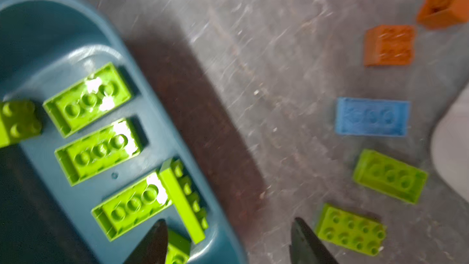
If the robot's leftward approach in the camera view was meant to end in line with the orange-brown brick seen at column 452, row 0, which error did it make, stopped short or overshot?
overshot
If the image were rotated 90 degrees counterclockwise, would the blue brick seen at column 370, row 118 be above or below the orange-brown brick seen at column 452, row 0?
below
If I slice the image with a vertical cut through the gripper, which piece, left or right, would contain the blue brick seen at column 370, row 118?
right
